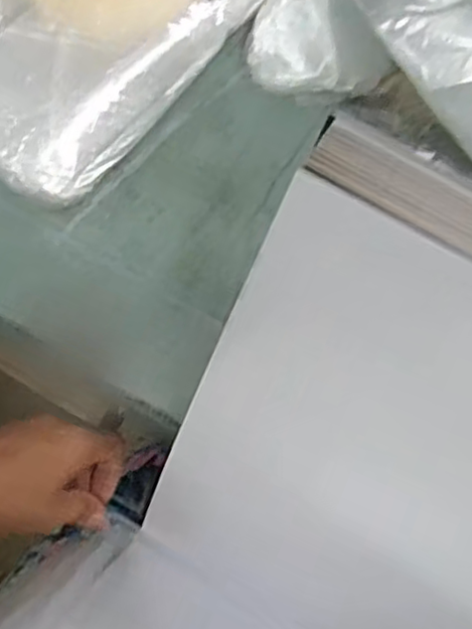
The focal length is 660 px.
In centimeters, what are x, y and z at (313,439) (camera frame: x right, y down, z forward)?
(4.5, 7.5, 39.7)

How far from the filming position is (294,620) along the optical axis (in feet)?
1.263

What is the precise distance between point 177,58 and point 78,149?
0.303 ft

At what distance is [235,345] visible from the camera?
388 millimetres

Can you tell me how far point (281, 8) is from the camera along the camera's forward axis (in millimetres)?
445

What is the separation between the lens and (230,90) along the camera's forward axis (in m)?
0.456

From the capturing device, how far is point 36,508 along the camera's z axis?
13.79 inches

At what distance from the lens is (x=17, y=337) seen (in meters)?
0.392

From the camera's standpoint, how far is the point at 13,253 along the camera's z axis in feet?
1.330

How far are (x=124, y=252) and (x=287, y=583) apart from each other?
0.222 metres

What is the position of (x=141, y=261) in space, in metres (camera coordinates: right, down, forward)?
(-0.059, -0.032, 0.406)

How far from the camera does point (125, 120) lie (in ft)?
1.381

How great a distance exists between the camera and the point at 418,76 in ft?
1.227

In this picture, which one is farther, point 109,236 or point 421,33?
point 109,236

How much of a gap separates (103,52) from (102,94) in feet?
0.092

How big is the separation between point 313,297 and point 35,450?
179 mm

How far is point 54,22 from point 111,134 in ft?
0.267

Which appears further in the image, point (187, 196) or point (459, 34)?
point (187, 196)

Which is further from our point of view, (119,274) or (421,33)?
(119,274)

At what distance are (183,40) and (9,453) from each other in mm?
283

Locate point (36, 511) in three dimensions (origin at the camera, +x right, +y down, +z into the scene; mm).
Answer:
(-109, 107, 350)
